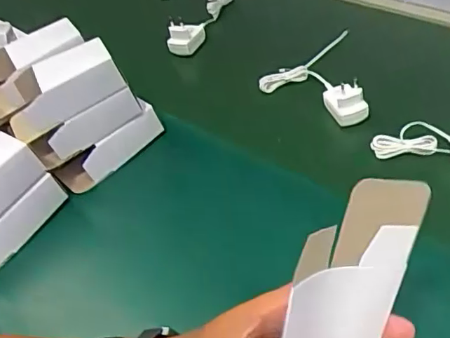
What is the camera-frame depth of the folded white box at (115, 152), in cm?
67.1
